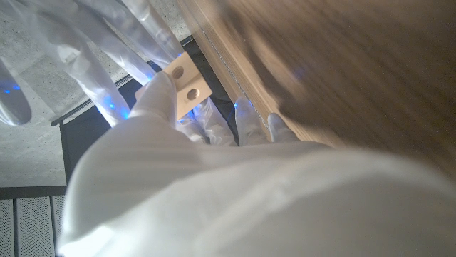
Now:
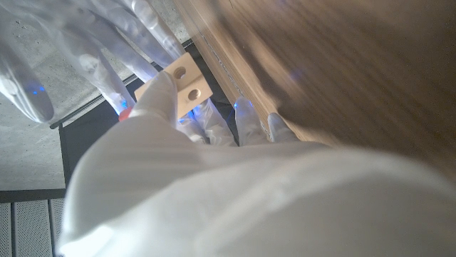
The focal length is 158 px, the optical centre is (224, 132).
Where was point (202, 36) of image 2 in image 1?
[203, 32]
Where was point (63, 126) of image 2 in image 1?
[64, 123]
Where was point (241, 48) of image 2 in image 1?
[242, 41]
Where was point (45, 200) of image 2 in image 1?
[47, 197]
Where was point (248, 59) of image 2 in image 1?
[249, 53]
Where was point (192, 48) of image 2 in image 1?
[193, 44]
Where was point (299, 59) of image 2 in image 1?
[304, 49]
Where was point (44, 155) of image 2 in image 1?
[45, 152]
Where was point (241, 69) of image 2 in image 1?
[242, 64]
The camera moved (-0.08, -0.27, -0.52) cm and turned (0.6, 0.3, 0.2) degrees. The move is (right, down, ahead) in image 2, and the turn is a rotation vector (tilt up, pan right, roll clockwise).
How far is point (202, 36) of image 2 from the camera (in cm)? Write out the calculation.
Same point in image 1: (203, 32)
Lens distortion: small, but non-square pixels can throw off triangulation
Depth by eye ~ 43.1 cm
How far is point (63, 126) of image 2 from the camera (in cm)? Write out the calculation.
Same point in image 1: (64, 123)
Lens distortion: small
Corrected for the turn = (64, 123) rotated by (-0.6, -0.3, -0.2) degrees = (62, 125)
Disparity in x = 62 - 63 = -1 px, too small to triangulate
Depth by eye ~ 83.4 cm
